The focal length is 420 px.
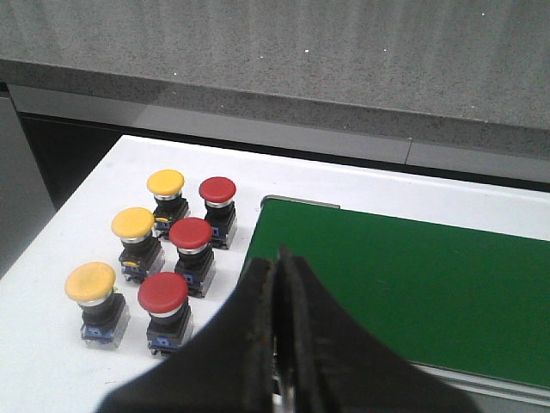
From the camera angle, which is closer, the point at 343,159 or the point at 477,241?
the point at 477,241

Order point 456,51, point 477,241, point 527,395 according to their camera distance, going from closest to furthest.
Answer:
point 527,395 → point 477,241 → point 456,51

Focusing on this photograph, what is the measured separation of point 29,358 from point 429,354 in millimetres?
329

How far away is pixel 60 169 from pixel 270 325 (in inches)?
29.26

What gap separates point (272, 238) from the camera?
0.39m

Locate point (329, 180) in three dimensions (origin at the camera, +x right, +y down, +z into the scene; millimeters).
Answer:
(73, -10, 567)

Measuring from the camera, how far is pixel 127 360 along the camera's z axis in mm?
370

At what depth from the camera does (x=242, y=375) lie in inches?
2.41

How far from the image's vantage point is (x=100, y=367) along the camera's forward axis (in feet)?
1.19

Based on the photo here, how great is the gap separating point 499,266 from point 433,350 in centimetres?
11.4

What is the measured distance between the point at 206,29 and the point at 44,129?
305mm

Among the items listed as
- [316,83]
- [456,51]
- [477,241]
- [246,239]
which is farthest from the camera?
[456,51]

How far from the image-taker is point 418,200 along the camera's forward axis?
54.3 centimetres

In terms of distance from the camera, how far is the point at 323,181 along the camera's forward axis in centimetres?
56.4

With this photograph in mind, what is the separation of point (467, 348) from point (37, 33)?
720mm

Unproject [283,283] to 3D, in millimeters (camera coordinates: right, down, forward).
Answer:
(2, 26, 113)

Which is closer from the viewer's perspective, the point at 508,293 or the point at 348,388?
the point at 348,388

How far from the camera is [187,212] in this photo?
0.48m

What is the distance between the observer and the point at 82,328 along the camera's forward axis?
368mm

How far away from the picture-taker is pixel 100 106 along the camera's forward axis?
620 millimetres

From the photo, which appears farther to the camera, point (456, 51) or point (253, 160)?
point (456, 51)

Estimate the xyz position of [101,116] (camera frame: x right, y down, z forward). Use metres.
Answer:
(-0.260, -0.106, 0.633)

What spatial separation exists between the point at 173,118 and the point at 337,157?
242mm
